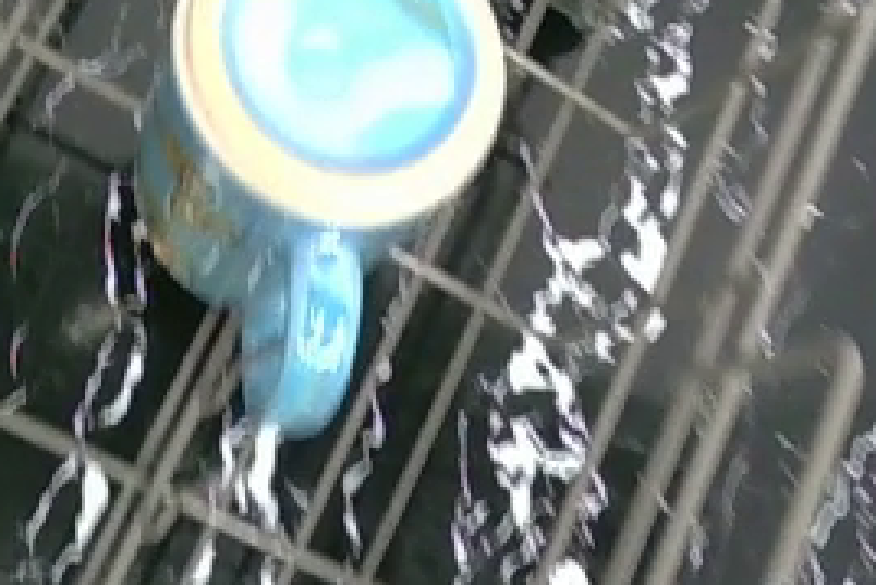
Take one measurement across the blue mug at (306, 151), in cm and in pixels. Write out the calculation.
True span ≈ 7.1 cm
Opposite edges: (164, 69), (424, 220)
Span in pixels = √((424 - 164)² + (220 - 69)²) = 301 px
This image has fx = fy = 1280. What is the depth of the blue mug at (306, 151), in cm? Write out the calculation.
Distance = focal length × true span / span in pixels = 1280 × 7.1 / 301 = 30.2 cm
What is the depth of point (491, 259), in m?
0.49
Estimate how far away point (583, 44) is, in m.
0.51
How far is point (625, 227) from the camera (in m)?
0.51
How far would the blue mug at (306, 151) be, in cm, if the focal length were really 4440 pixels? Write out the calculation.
Distance = focal length × true span / span in pixels = 4440 × 7.1 / 301 = 104.7 cm
